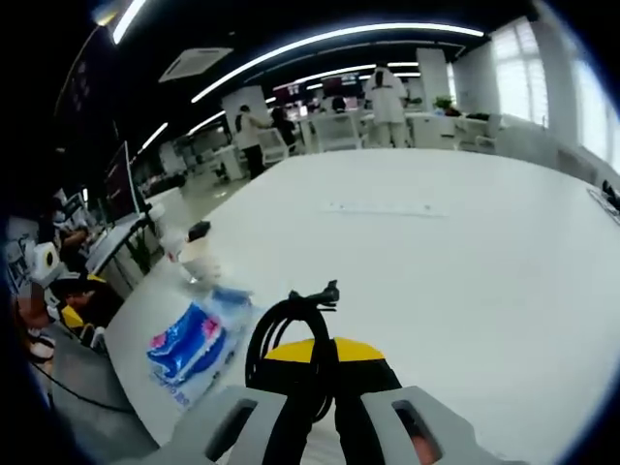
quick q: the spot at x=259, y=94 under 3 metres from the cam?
No.
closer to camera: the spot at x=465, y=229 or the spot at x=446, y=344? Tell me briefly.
That would be the spot at x=446, y=344.
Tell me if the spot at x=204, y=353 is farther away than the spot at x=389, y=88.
No.
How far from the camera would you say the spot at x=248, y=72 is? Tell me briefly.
Around 3.35 metres.
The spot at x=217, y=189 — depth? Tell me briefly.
Approximately 3.64 metres.
